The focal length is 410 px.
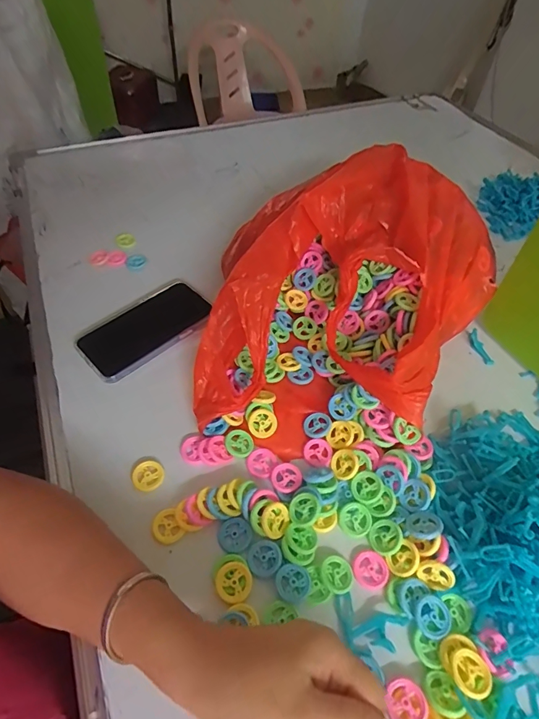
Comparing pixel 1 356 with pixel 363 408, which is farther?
pixel 1 356

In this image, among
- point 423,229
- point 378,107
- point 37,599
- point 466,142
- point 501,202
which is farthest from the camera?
point 378,107

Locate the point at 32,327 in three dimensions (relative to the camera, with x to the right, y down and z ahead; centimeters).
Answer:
(-65.5, -8.8, 112.3)

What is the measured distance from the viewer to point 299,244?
457mm

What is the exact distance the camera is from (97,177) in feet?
3.069

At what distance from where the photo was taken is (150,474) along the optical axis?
1.293ft

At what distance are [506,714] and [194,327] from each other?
1.456 ft

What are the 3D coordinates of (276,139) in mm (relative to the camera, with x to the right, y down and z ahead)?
(16, -494, 915)

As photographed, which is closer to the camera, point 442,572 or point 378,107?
point 442,572

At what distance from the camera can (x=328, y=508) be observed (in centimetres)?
36.6

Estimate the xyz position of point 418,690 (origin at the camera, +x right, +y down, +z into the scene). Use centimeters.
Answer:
(10.8, 23.9, 29.5)

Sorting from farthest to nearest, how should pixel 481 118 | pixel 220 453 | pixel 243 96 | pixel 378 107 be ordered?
pixel 481 118
pixel 243 96
pixel 378 107
pixel 220 453

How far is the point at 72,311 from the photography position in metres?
0.651

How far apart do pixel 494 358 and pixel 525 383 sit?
0.143 feet

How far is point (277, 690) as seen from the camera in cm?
21.5

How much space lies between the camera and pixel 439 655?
1.017 ft

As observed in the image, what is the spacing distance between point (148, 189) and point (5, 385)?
701 millimetres

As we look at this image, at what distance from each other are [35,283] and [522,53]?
185.1 centimetres

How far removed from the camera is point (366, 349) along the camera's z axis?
0.460 meters

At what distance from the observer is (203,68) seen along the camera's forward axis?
4.716 feet

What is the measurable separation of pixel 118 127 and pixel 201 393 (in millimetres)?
1265

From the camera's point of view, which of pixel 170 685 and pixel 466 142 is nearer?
pixel 170 685

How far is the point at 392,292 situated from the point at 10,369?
3.750ft
